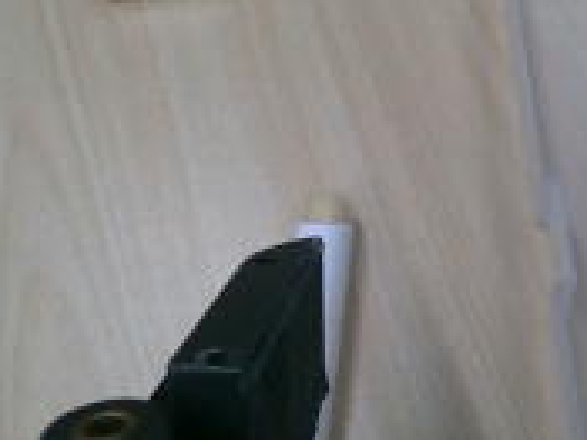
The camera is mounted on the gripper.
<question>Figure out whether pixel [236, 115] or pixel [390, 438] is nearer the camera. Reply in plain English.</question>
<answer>pixel [390, 438]</answer>
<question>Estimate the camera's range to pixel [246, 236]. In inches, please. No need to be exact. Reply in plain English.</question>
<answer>Close to 7 inches.</answer>
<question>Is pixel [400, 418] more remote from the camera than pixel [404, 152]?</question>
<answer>no</answer>
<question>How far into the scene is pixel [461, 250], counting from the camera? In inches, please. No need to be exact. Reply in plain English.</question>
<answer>Roughly 6 inches.</answer>
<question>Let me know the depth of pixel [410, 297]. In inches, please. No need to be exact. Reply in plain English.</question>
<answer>Somewhere near 6 inches.</answer>
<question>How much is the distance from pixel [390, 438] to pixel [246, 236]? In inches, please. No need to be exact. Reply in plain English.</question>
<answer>Straight line: 2 inches.</answer>
